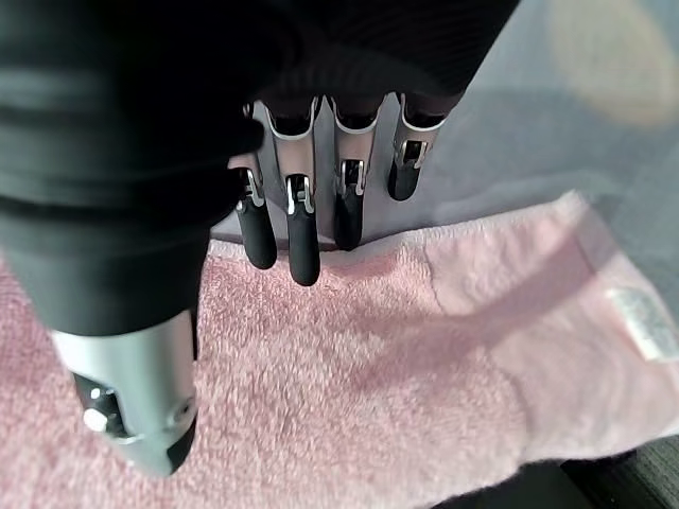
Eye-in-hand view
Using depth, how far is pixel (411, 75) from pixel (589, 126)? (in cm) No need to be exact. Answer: I get 15 centimetres.
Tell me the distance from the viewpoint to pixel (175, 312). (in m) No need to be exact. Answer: The depth is 0.06 metres.
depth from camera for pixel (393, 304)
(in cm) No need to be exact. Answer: Looks like 16 centimetres.
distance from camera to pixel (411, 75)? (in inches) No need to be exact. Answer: Pixel (411, 75) sits about 3 inches away.
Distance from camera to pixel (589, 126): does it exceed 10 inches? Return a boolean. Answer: False
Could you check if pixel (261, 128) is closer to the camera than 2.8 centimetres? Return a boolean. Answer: False
